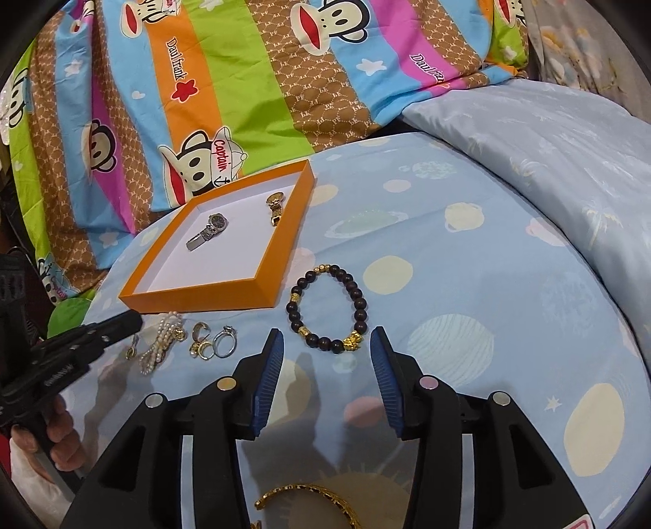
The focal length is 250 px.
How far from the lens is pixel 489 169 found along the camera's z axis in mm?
220

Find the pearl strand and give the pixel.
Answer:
(160,344)

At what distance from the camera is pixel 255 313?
0.182 m

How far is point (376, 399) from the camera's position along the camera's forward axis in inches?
4.55

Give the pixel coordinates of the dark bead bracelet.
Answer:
(328,307)

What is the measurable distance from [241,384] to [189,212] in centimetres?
35.5

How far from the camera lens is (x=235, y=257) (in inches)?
9.56

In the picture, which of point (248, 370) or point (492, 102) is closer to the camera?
point (248, 370)

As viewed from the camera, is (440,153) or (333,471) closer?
(333,471)

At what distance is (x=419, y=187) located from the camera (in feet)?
0.765

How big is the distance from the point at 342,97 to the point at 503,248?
1.452 ft

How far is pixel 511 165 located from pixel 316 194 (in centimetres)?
21.6

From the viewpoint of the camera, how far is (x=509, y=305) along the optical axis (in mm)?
123

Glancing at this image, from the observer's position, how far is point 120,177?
502 millimetres

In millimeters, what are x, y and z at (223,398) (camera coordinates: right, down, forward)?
(-33, 39, 68)

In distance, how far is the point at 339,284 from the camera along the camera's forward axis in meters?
0.178

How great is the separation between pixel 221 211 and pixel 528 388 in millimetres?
389

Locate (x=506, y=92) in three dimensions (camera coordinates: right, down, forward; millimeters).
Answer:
(395, -398, 336)

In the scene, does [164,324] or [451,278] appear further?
[164,324]
